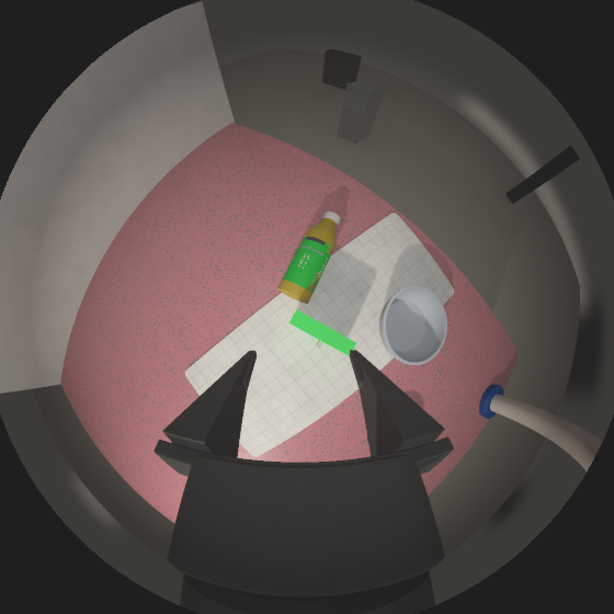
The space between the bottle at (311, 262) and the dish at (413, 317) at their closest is 4.4 inches.
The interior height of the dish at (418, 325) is 1.8 inches.
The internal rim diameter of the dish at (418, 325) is 4.8 inches.
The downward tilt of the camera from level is 84 deg.
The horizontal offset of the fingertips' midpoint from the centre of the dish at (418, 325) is 7.4 inches.
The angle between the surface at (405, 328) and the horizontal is 0 deg.
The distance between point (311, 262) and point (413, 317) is 8.4 inches.
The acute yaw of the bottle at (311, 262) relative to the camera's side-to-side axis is 65 deg.
